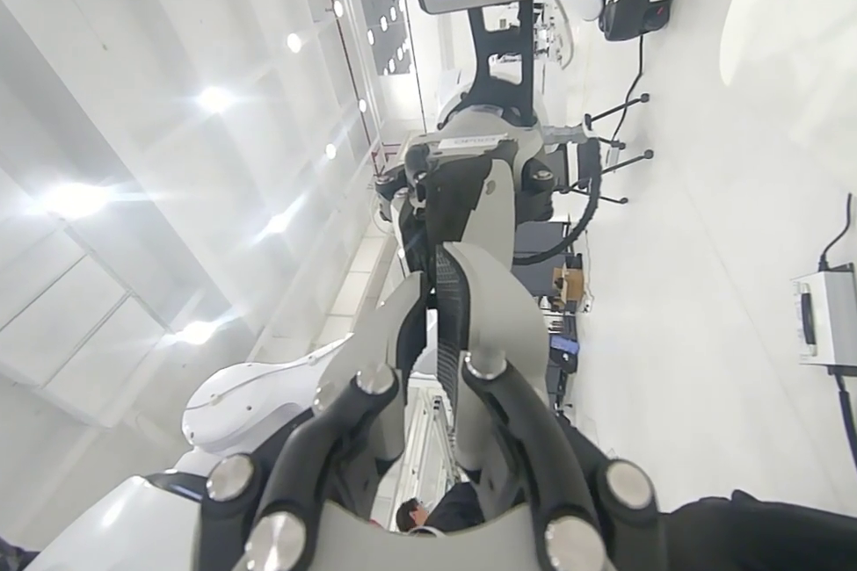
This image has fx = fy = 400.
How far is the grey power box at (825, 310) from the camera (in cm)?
99.6
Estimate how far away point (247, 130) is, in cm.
475.6
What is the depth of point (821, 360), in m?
1.005
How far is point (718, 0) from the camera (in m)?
1.755
